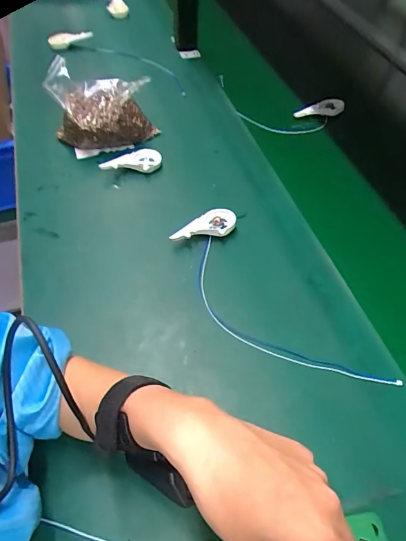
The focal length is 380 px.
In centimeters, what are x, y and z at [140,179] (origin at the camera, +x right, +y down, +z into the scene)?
(-10.0, -14.5, 61.7)

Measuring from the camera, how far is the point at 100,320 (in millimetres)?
459

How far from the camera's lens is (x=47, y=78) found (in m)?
0.644

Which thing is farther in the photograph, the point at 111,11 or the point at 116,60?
the point at 111,11

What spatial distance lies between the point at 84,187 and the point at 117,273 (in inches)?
7.14

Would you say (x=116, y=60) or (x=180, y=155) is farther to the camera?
(x=116, y=60)

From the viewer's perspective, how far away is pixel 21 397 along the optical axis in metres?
0.284

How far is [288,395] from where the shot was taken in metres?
0.406

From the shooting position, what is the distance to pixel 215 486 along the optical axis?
7.71 inches

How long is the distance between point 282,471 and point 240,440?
0.027 meters

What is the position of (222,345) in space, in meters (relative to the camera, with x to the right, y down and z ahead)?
(0.022, 0.085, 0.432)

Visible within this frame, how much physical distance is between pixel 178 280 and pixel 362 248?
0.549 meters

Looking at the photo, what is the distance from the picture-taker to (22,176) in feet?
2.011

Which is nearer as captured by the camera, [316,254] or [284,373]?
[284,373]

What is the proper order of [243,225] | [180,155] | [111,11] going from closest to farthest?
[243,225] → [180,155] → [111,11]

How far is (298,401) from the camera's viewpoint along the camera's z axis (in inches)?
15.86

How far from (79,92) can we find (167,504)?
0.641 metres

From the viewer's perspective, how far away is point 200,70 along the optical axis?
0.867 m

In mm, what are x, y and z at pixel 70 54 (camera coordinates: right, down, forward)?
(-318, -518, 932)

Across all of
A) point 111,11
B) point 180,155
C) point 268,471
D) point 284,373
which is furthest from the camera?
point 111,11

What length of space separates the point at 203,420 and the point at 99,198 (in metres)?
0.450

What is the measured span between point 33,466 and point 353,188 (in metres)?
0.823

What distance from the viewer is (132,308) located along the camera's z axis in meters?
0.463
